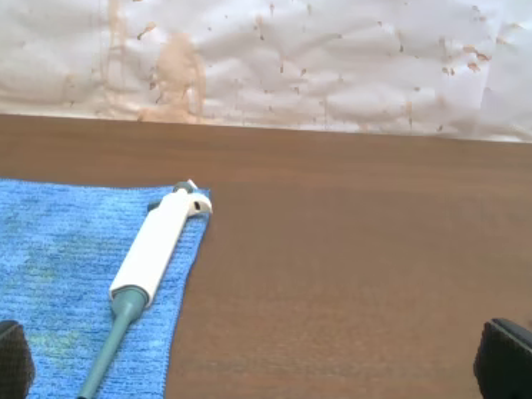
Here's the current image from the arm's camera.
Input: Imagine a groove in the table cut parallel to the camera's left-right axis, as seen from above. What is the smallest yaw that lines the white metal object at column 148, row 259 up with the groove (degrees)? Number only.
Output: 76
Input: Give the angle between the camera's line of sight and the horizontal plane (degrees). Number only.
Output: 32
